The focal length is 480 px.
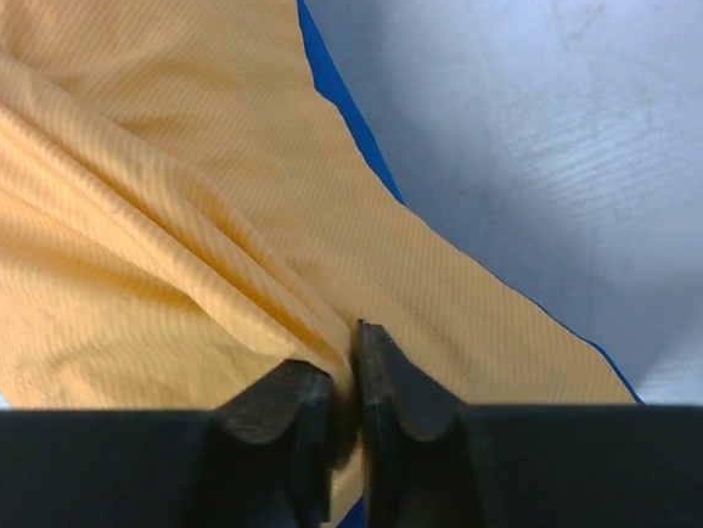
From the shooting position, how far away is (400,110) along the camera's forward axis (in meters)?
0.296

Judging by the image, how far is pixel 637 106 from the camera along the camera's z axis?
228mm

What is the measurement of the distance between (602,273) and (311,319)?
7.43 inches

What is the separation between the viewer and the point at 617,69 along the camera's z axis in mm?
230

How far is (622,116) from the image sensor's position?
0.232 m

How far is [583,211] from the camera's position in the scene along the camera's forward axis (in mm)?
247

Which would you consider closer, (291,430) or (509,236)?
(291,430)

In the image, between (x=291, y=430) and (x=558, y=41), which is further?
(x=558, y=41)

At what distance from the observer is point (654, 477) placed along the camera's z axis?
30 mm

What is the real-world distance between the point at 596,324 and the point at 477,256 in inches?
2.88

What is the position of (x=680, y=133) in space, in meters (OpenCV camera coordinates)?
(0.152, -0.061, 0.220)

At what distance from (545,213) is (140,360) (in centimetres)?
20.9

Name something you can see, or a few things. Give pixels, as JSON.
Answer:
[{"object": "pillowcase", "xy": [146, 207]}]

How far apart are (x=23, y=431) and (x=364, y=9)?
0.320m

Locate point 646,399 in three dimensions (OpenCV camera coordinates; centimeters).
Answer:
(15.1, 6.9, 24.3)

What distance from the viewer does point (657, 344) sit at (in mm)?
236

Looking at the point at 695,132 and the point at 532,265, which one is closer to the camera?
the point at 695,132

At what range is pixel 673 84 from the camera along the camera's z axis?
21.9 cm
